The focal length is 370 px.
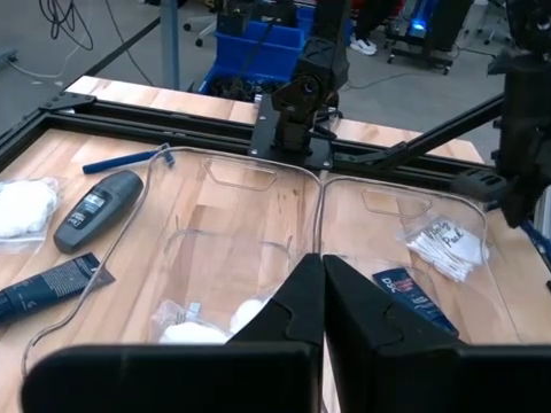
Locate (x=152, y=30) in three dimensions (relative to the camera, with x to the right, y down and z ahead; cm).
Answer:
(-107.3, -153.7, 327.4)

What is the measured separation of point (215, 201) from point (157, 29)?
131.75 inches

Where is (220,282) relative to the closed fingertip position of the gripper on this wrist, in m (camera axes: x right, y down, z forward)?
(-0.071, 0.061, 0.287)

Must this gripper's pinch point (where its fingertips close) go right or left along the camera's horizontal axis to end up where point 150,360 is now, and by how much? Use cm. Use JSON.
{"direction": "left", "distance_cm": 2.6}

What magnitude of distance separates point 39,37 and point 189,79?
122.9cm

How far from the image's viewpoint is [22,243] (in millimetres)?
388

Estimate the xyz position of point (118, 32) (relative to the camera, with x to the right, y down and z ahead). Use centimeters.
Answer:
(-129.2, -143.8, 310.9)

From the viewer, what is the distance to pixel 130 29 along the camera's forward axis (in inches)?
126.14

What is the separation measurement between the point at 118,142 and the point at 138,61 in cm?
251.6

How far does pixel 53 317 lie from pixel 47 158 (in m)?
0.258

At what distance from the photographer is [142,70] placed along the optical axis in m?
2.649

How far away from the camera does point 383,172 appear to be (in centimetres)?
56.9

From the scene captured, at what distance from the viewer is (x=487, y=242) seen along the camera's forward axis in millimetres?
483

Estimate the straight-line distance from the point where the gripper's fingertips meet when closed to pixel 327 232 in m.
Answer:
0.372

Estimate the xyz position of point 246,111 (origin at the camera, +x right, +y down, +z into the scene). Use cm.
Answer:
(-5.2, -17.2, 68.0)

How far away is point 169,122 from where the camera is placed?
600mm

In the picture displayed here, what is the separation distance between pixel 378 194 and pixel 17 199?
1.490ft

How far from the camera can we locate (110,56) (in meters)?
2.747

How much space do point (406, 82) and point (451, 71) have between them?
2.446 feet

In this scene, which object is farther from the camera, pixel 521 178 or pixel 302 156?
pixel 302 156

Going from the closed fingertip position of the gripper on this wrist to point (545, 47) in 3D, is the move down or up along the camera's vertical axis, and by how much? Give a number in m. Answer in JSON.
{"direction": "up", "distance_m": 0.175}

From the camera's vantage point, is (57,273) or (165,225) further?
(165,225)

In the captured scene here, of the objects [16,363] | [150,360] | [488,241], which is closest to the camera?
[150,360]

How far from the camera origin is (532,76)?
0.372m

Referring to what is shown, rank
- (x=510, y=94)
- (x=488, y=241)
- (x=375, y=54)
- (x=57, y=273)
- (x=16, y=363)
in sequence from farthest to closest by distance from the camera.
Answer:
1. (x=375, y=54)
2. (x=488, y=241)
3. (x=510, y=94)
4. (x=57, y=273)
5. (x=16, y=363)

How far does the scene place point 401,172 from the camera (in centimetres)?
57.1

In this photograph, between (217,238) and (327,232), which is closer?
(217,238)
